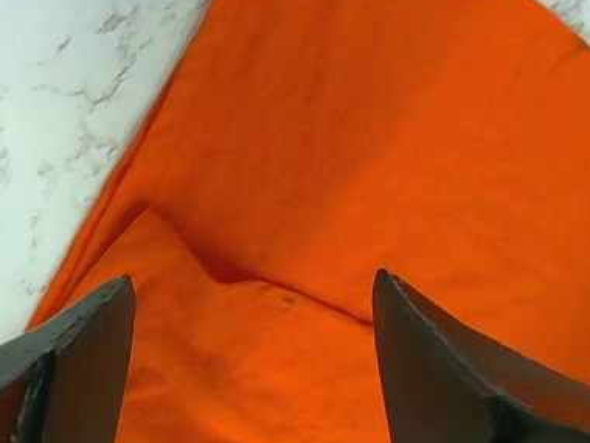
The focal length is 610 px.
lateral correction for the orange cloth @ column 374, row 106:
right
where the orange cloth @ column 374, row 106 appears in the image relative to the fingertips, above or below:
above
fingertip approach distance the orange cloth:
15.3 cm
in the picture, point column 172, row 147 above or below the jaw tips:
above
